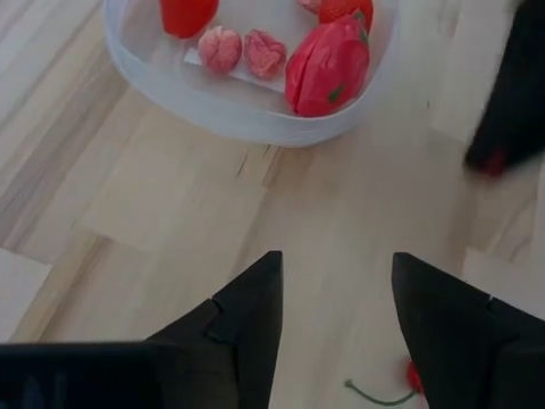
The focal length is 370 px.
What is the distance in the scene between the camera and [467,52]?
28.8 cm

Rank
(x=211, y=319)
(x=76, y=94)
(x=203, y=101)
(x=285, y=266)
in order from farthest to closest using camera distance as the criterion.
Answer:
1. (x=76, y=94)
2. (x=285, y=266)
3. (x=203, y=101)
4. (x=211, y=319)

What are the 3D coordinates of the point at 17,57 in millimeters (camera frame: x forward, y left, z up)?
(253, 165, 95)

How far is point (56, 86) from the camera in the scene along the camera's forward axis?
248mm

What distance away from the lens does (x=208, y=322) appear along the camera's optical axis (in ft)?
0.216

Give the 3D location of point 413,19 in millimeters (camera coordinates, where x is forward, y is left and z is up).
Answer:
(294, -117, 152)

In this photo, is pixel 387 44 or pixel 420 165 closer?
pixel 420 165

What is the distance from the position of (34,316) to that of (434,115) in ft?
0.933

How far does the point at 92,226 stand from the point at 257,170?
102 mm

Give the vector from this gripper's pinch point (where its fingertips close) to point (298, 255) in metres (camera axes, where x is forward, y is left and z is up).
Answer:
(0.118, 0.004, -0.011)

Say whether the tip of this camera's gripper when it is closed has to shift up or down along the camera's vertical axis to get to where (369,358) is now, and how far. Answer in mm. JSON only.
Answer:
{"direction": "down", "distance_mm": 70}

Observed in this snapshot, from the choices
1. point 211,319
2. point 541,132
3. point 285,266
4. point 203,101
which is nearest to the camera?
point 211,319

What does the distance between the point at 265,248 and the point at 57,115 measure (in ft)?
0.509

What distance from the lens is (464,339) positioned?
2.52 inches

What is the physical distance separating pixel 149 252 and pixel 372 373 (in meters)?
0.147

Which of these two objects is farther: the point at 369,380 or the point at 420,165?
the point at 420,165

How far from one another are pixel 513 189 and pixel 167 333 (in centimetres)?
27.3

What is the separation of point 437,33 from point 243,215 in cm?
22.1

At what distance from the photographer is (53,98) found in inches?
9.67

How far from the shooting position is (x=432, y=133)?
26.1cm

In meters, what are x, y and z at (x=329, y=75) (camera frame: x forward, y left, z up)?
(0.216, -0.034, 0.076)

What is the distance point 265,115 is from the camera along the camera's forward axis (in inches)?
7.88

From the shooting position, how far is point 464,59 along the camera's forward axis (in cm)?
28.5

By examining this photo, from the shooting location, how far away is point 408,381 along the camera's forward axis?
0.207 metres

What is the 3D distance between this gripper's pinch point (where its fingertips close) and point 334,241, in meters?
0.124

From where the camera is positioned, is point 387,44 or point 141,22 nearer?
point 141,22

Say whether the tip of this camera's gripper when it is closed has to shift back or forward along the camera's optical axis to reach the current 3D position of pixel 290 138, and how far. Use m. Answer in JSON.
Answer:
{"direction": "forward", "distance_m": 0.095}
